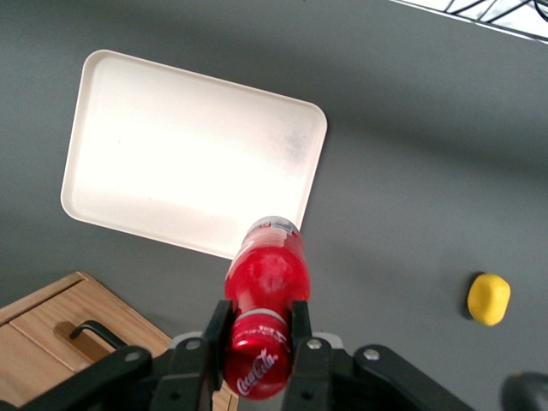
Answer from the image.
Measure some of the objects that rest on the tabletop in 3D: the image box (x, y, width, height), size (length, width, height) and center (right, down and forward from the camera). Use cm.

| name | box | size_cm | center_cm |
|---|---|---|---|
| yellow lemon | [467, 273, 43, 53] | [7.7, 4.1, 4.8] | [33.9, 14.6, 51.9] |

